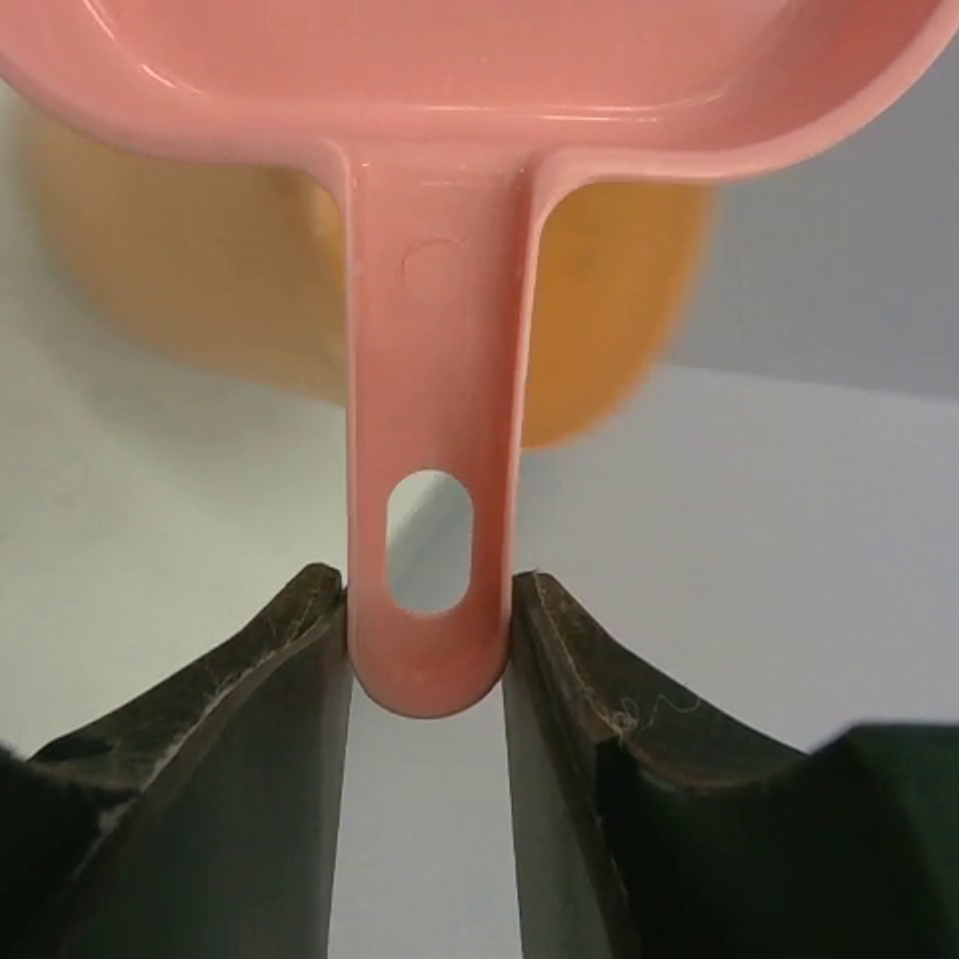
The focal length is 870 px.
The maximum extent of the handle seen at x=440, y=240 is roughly 8.1 cm.
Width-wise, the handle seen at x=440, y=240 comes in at 2.4 cm.
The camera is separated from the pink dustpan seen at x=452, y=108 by 13.0 cm.
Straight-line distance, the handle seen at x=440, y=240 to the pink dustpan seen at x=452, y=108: 2.7 cm.
